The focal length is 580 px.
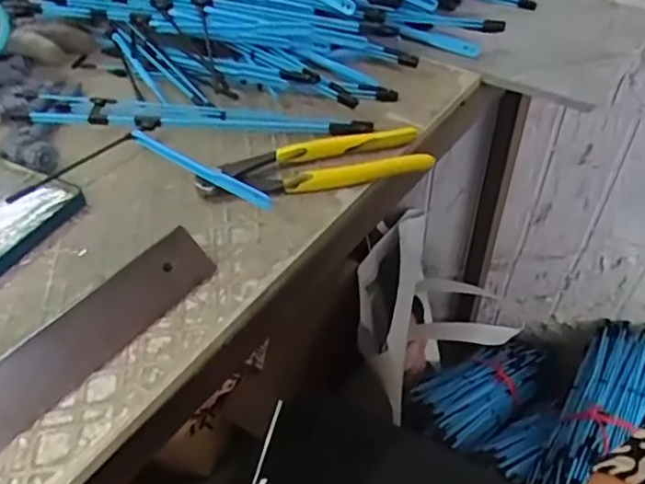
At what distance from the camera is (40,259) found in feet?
1.229

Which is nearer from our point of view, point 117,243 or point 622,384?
point 117,243

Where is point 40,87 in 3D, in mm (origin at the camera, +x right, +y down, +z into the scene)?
(-236, -129, 487)

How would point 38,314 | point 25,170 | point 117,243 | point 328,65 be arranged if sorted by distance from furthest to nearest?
point 328,65 > point 25,170 > point 117,243 > point 38,314

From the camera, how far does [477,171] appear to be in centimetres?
84.8

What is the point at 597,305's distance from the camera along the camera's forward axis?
83.2 centimetres

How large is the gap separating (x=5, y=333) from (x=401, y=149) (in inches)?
11.53

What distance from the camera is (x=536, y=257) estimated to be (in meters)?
0.849

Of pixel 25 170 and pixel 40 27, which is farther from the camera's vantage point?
pixel 40 27

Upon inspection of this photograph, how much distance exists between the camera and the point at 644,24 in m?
0.562

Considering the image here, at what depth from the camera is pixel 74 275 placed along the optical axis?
36.3 centimetres

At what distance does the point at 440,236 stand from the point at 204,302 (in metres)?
0.659

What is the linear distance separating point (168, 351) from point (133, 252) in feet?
0.271

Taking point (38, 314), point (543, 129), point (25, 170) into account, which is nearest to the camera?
point (38, 314)

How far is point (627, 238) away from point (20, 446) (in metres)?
0.700

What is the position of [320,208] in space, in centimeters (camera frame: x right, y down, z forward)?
(-0.1, -2.3, 39.7)

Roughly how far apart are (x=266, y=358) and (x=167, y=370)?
329 mm

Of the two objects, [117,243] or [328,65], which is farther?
[328,65]

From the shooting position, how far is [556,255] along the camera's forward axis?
2.701ft

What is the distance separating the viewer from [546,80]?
1.614ft

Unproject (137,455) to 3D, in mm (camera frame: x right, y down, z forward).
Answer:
(-112, 129, 352)

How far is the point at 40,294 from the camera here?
13.95 inches

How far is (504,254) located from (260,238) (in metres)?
0.602
